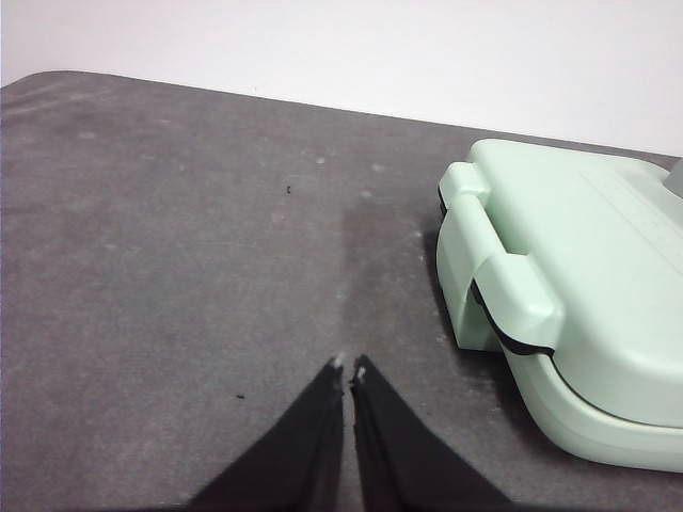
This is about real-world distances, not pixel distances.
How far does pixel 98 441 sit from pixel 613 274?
0.25m

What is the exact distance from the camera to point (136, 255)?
336 millimetres

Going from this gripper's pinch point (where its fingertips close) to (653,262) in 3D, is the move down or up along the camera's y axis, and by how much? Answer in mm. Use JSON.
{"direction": "up", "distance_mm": 24}

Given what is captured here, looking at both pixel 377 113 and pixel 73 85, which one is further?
pixel 377 113

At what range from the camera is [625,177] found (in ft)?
1.17

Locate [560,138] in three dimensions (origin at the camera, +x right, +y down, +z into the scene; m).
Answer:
(0.319, -0.179, 0.738)

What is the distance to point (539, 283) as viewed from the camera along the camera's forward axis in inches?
9.31

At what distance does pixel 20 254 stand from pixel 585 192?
37.2cm

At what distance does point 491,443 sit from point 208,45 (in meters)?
0.60

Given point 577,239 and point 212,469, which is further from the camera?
point 577,239

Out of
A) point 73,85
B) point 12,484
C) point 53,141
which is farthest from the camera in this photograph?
point 73,85

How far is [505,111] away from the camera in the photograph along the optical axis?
28.02 inches

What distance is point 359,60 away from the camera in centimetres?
66.4

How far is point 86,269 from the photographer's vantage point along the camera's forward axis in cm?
31.6

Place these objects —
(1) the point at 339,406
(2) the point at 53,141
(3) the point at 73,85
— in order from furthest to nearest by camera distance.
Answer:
(3) the point at 73,85 > (2) the point at 53,141 > (1) the point at 339,406

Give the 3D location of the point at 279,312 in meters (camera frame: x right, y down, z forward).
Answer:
(-0.045, 0.036, 0.311)

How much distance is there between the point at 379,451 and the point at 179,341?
0.732 ft

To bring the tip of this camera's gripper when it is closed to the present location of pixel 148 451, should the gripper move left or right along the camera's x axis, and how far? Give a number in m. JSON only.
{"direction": "left", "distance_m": 0.090}

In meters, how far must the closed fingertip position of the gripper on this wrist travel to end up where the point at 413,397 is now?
0.15

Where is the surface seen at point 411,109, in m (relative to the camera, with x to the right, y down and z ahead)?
(0.089, -0.214, 0.704)

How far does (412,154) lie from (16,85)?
474mm

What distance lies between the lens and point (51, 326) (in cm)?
27.1

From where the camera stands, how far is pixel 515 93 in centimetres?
69.8

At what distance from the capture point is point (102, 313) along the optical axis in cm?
28.6

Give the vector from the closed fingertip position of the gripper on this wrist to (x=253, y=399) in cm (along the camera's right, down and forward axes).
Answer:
(-5.0, 4.7, 11.9)

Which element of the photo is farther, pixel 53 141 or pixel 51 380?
pixel 53 141

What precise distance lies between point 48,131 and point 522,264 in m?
0.47
